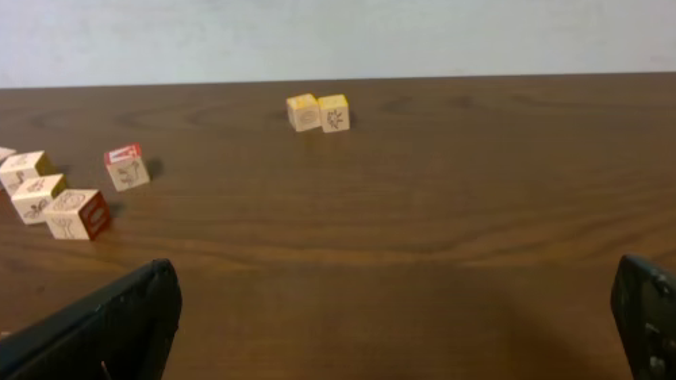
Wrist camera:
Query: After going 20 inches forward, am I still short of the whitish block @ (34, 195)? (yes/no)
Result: no
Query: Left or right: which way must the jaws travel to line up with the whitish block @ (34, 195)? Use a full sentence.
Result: Relative to the end effector, the whitish block @ (34, 195) falls on the left.
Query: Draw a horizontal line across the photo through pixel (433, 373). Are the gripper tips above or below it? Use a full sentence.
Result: The gripper tips appear above pixel (433, 373) in the photo.
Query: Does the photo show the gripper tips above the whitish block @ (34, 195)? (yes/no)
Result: No.
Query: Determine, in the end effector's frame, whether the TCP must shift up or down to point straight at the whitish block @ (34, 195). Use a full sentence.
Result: To aim directly at the whitish block @ (34, 195), the end effector must shift, in its own frame, down.
